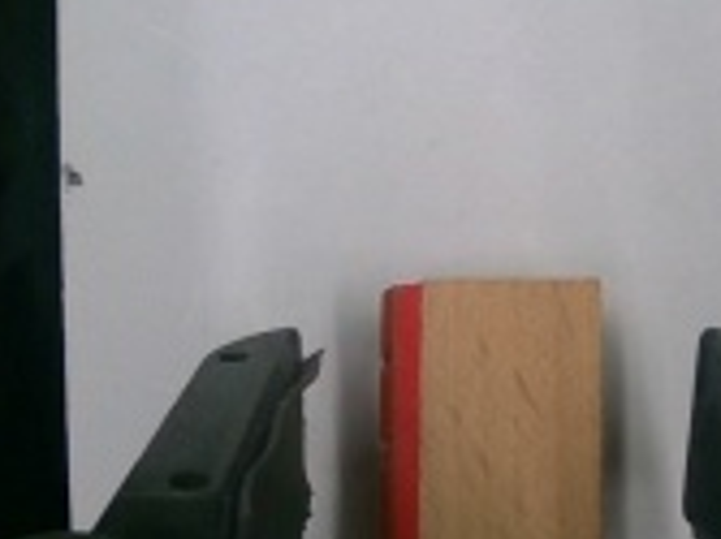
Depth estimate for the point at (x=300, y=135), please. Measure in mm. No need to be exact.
around 125 millimeters

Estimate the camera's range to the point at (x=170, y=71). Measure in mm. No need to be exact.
around 128 millimeters

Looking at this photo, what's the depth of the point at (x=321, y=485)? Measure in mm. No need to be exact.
around 118 millimeters

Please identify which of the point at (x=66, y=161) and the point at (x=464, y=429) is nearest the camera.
the point at (x=464, y=429)

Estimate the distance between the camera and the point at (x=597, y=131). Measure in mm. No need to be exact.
around 121 millimeters

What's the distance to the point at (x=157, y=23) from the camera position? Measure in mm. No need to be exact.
around 129 millimeters

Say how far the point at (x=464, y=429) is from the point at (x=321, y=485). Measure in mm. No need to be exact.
around 25 millimeters

